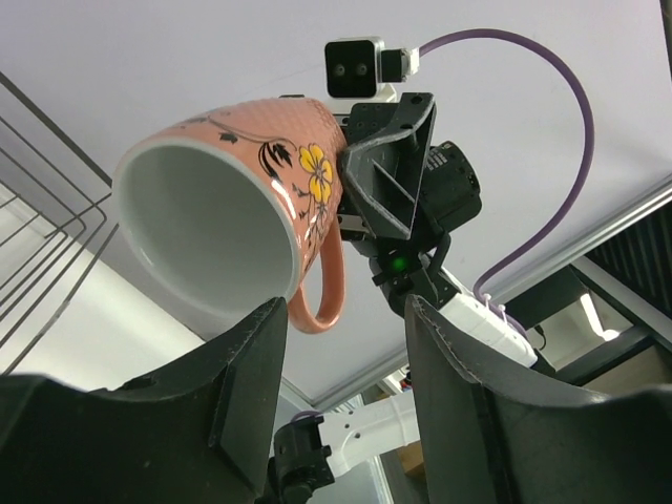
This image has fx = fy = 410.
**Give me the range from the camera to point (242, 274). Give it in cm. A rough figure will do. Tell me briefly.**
The distance between the lens and point (242, 274) is 18 cm.

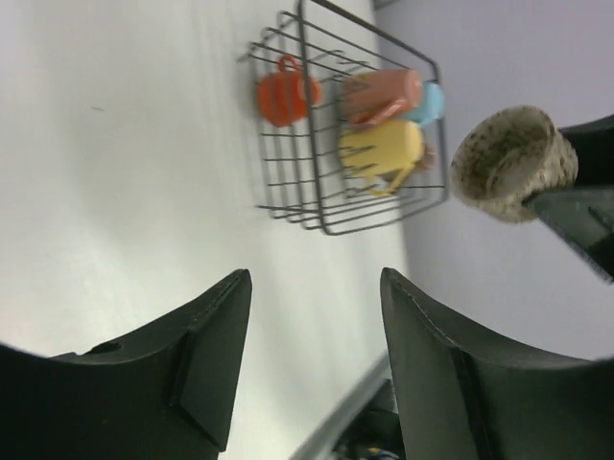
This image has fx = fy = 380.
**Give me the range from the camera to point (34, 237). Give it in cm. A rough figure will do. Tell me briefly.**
The distance between the lens and point (34, 237) is 28 cm.

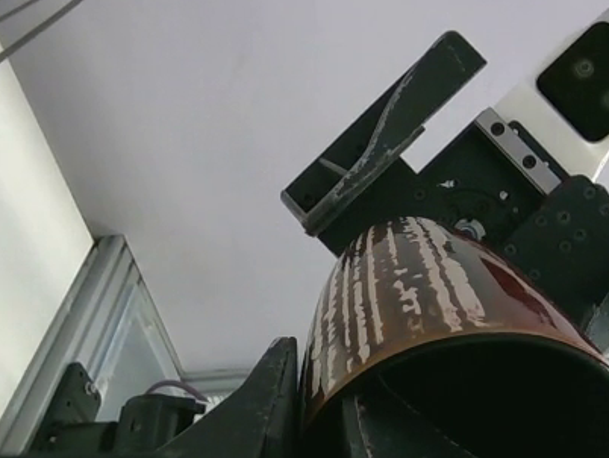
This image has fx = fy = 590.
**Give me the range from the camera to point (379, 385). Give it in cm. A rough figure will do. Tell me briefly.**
The distance between the lens and point (379, 385) is 10 cm.

